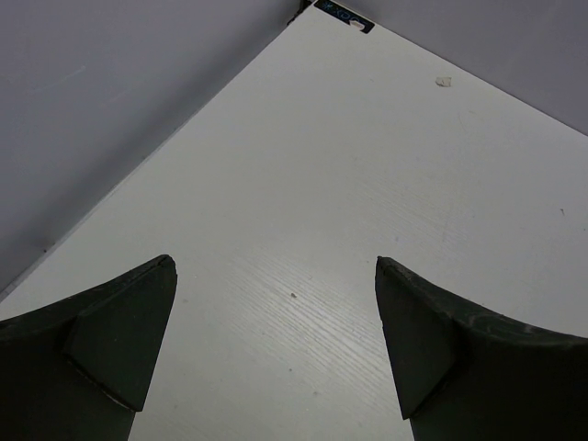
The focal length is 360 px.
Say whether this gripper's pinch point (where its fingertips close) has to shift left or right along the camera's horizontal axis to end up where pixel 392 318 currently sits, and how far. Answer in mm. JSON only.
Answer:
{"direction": "right", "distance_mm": 42}

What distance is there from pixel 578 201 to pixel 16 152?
0.705 metres

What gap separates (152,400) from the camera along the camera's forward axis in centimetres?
35.4

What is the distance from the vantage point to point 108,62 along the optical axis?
15.15 inches

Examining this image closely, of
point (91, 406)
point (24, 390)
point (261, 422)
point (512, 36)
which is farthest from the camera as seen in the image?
point (512, 36)

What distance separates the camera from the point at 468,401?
0.072 meters

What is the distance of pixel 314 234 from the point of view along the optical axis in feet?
1.466

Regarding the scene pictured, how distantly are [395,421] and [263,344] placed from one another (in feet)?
0.515

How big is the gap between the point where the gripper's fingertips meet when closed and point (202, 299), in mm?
274

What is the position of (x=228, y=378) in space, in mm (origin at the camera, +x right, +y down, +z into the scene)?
(-60, 159, 369)

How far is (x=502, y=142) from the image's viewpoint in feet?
1.786

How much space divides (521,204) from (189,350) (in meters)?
0.476

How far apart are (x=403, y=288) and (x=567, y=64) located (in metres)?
0.610

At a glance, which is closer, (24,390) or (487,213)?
(24,390)

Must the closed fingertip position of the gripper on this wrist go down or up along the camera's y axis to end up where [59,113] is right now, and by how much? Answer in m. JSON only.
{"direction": "up", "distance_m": 0.130}

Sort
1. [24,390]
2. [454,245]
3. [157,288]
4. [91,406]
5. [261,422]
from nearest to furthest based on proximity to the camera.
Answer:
[24,390] → [91,406] → [157,288] → [261,422] → [454,245]

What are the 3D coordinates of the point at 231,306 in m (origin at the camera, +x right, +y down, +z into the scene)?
(-0.061, 0.091, 0.400)

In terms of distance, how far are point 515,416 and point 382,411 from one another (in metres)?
0.355

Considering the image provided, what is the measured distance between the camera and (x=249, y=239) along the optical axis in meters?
0.435

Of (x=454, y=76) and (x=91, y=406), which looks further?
(x=454, y=76)

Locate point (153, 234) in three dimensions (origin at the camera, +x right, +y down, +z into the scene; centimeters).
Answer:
(-15.7, 1.3, 42.6)

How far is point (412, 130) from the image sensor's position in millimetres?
535

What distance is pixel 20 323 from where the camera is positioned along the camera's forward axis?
0.077 metres

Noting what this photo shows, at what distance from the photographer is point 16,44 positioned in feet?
0.974

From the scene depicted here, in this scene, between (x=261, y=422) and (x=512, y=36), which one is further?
(x=512, y=36)

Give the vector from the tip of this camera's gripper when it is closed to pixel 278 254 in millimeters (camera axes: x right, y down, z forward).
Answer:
(-4, 19, 282)

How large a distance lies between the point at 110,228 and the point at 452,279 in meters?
0.417
